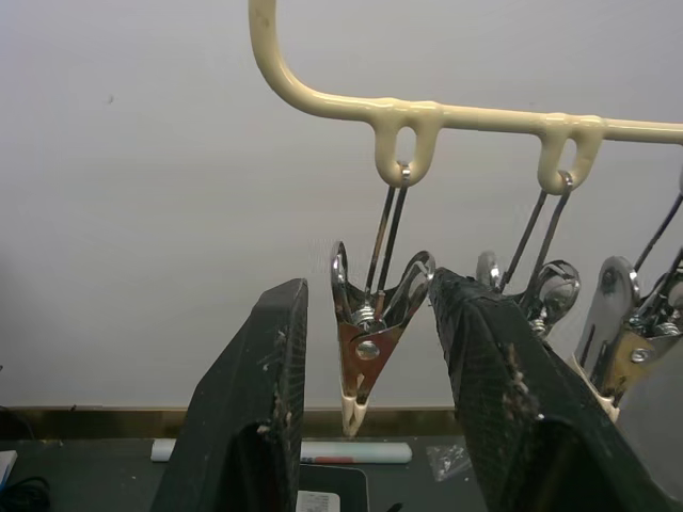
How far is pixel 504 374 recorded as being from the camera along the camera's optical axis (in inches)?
2.58

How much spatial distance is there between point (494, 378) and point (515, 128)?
4.11 inches

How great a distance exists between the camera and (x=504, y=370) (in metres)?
0.066

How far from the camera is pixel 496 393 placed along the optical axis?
0.221ft

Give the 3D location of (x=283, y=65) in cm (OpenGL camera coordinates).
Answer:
(-1.5, 5.0, -11.1)

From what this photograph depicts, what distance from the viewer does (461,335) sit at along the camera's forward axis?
3.29 inches

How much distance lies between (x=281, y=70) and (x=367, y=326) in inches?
3.00

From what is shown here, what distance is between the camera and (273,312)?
79 mm

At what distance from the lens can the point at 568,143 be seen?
156mm

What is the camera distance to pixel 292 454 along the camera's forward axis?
66 mm

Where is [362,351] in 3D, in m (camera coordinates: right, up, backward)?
(0.007, -0.031, -0.132)

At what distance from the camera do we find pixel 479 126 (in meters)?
0.141

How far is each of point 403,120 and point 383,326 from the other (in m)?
0.068

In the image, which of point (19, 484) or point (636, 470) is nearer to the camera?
point (636, 470)

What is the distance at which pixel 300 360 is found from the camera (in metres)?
0.078

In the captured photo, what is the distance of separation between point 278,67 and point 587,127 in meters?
0.108

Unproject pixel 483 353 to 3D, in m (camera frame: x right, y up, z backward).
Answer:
(0.025, -0.017, -0.072)
